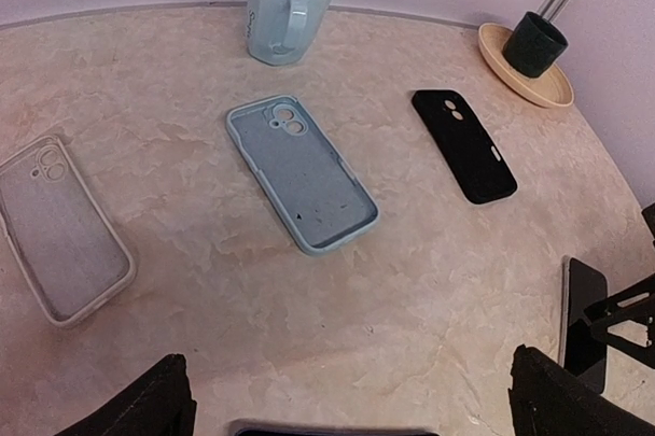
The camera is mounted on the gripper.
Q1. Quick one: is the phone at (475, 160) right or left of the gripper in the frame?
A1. Right

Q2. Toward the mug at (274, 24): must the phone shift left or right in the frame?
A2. Left

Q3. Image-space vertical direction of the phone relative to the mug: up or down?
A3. Down

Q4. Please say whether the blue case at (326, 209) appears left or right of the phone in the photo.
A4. Left

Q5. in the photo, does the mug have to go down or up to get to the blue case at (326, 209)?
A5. Down

